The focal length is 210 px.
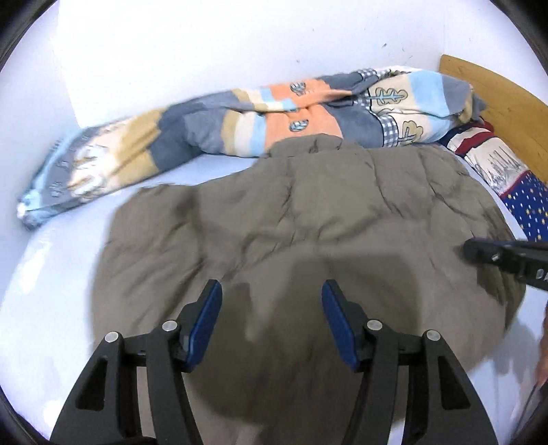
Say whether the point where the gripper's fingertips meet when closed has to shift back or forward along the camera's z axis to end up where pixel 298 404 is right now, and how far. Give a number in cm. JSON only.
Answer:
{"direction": "back", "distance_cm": 4.1}

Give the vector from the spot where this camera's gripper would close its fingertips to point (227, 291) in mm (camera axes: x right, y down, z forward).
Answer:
(-32, 9, 11)

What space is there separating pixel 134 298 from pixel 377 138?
0.54 meters

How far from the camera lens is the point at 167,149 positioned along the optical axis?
411 mm

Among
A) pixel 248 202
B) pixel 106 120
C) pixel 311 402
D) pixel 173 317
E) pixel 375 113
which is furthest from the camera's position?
pixel 106 120

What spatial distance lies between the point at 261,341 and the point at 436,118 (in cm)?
68.3

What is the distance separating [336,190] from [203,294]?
0.14 metres

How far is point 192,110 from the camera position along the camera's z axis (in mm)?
397

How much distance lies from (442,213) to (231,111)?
442 millimetres

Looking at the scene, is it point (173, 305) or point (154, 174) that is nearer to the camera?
point (173, 305)

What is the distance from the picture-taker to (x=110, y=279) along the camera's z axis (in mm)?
140

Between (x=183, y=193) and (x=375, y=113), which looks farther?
(x=375, y=113)

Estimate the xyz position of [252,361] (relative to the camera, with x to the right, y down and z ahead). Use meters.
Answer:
(-0.012, 0.080, 0.109)

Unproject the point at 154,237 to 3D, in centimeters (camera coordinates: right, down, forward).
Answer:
(-10.2, 0.8, 16.0)

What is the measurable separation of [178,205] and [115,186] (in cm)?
39.7

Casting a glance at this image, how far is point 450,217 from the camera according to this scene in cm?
17.1

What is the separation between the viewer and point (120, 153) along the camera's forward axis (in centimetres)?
38.7

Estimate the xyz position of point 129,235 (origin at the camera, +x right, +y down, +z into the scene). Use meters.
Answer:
(-0.134, 0.006, 0.165)

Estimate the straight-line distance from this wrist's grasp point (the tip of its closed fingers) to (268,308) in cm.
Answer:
1.7

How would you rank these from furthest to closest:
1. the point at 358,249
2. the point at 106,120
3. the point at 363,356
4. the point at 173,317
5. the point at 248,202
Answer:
the point at 106,120
the point at 248,202
the point at 358,249
the point at 173,317
the point at 363,356

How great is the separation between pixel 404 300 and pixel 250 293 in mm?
110

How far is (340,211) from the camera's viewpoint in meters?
0.17

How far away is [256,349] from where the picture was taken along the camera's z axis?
11.4cm

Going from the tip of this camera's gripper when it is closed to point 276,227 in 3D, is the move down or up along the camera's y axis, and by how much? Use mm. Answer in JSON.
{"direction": "up", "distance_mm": 36}

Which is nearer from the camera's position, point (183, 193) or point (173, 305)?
point (173, 305)

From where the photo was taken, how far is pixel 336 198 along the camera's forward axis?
7.05 inches

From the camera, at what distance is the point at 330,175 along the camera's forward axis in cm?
19.0
